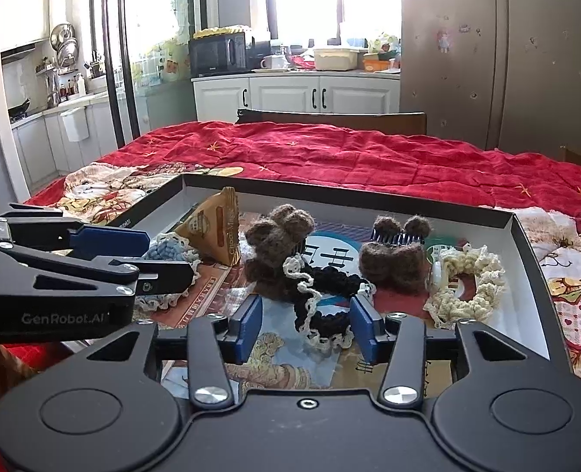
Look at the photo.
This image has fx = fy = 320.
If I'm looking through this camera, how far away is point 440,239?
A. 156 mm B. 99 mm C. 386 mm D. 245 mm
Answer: D. 245 mm
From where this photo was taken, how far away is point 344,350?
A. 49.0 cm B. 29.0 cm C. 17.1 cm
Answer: C. 17.1 cm
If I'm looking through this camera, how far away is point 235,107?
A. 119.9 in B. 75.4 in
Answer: B. 75.4 in
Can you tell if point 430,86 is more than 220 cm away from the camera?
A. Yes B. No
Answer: B. No
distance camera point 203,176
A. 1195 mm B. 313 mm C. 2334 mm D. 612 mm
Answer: B. 313 mm
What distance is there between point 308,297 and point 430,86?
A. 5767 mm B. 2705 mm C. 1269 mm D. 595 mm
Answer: C. 1269 mm
